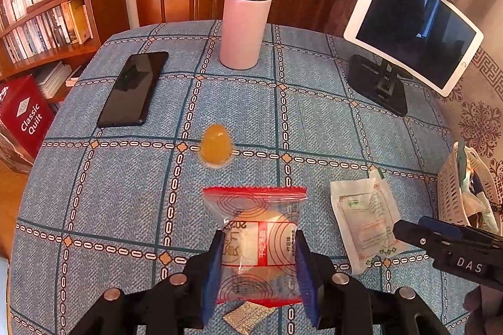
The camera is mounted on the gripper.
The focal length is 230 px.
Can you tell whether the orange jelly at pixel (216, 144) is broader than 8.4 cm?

no

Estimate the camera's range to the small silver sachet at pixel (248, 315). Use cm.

around 17.5 cm

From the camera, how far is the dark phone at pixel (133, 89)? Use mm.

around 274 mm

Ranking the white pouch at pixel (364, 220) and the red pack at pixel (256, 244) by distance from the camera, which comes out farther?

the white pouch

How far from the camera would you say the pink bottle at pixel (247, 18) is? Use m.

around 0.244 m

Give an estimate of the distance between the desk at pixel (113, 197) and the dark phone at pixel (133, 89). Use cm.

around 16.5 cm

